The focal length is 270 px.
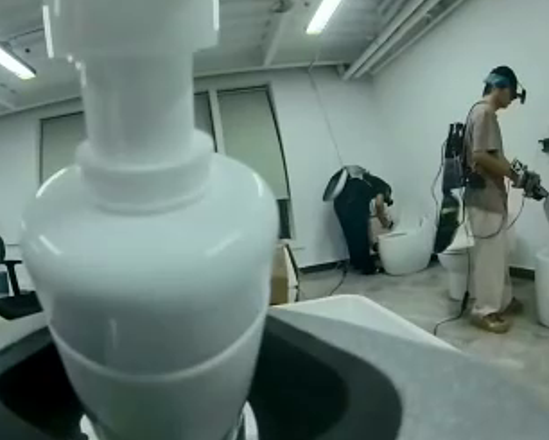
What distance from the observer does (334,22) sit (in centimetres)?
291.3

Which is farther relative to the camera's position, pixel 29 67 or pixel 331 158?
pixel 331 158

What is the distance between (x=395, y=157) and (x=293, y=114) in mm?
1552

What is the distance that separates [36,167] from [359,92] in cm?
487.4

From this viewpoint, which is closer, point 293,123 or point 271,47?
point 271,47

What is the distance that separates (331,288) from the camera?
3.20m

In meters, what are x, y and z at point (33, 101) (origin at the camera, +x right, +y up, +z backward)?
(-3.324, 1.655, -2.545)

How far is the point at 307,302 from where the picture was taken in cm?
119.7

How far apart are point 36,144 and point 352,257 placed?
4569 mm

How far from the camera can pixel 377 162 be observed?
3.99 metres

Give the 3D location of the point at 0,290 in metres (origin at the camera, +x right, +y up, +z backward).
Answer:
(-3.479, -1.159, -2.396)

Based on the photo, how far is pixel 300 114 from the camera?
3.78 m

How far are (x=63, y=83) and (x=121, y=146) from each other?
4.21 metres

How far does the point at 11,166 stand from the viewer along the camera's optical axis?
2.56 m

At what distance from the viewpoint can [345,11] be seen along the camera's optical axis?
2.71m

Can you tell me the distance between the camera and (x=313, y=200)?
12.535 ft
